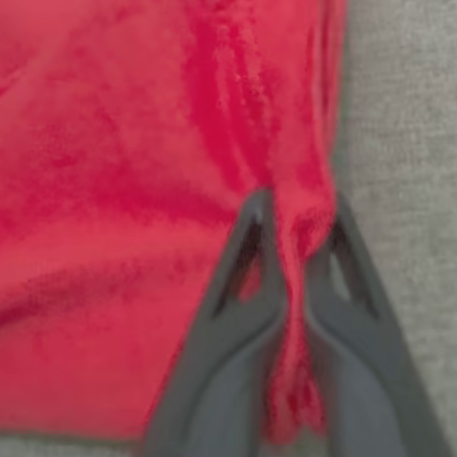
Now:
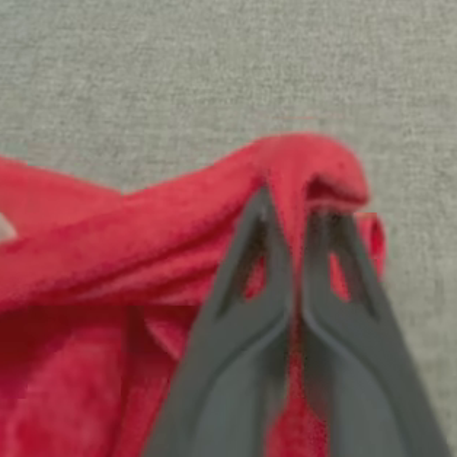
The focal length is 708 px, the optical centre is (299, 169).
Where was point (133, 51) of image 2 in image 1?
out of view
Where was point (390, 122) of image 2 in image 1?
out of view
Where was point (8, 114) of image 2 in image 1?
out of view
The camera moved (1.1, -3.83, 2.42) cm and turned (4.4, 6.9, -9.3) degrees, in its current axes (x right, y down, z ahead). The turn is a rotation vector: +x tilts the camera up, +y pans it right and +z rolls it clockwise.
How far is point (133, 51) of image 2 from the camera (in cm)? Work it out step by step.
Same point in image 1: out of view, so can't triangulate
Depth by eye ≈ 19.6 cm
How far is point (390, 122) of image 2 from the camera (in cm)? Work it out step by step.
Same point in image 1: out of view, so can't triangulate
Depth by eye ≈ 17.4 cm
